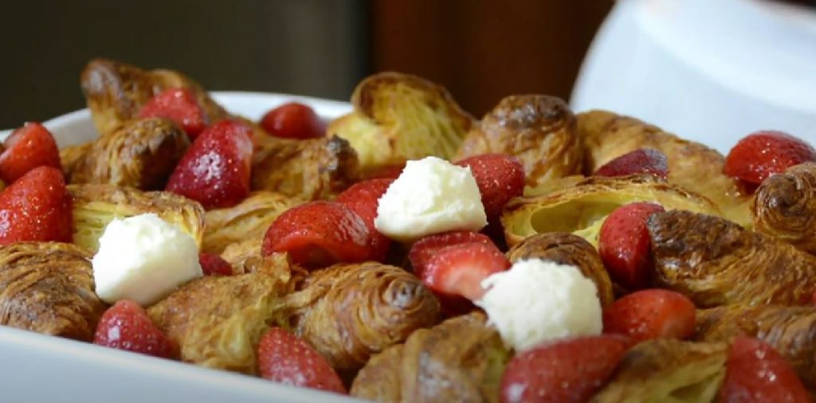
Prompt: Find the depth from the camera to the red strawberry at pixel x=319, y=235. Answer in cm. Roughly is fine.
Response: 59cm

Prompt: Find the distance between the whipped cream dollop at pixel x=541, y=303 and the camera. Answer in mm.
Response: 520mm

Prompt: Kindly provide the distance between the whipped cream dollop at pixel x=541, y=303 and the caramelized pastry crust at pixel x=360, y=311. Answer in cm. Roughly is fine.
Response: 6cm

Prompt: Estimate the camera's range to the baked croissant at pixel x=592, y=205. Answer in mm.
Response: 637mm

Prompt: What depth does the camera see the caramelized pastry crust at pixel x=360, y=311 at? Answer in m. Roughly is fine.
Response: 0.55m

